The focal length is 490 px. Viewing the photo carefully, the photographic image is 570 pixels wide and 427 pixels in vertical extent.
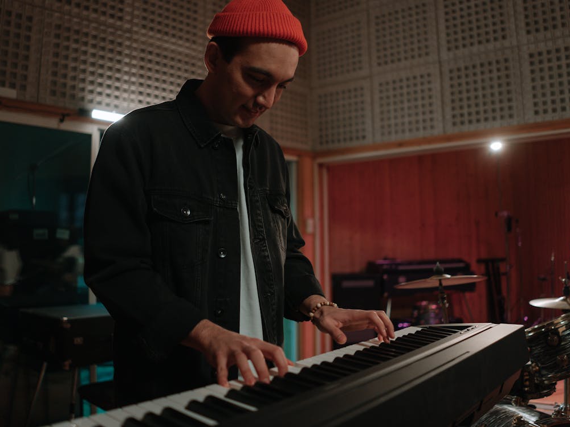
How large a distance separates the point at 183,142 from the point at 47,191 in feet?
7.79

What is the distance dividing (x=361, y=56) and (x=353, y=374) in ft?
13.7

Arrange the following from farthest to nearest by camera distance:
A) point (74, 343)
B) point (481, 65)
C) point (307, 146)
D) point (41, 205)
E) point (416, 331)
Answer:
point (307, 146) > point (481, 65) > point (41, 205) > point (74, 343) > point (416, 331)

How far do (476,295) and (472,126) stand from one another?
358 cm

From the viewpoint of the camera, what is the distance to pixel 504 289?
6454 millimetres

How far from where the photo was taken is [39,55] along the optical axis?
3146mm

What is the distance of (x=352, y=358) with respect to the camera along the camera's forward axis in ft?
3.25

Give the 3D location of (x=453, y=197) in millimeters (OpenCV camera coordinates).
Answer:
(2453, -228, 7140)

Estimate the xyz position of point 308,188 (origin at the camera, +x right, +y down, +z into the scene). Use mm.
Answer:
(233, -244, 4813)

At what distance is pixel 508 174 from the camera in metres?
6.57

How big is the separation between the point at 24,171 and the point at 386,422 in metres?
3.08

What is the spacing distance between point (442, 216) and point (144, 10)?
511 centimetres

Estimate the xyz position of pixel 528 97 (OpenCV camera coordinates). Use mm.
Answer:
(1887, -900, 3806)

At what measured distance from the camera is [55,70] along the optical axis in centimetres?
322

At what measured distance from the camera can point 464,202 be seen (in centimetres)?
707

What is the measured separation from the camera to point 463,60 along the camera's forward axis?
13.4 ft

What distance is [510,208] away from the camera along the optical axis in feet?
21.6

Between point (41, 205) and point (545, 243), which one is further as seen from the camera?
point (545, 243)

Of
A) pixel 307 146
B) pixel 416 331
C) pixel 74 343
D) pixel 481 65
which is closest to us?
pixel 416 331

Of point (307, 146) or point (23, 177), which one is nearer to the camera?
point (23, 177)

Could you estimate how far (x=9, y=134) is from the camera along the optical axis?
3.11 metres

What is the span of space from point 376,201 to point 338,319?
6.24 m

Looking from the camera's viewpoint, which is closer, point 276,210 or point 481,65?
point 276,210
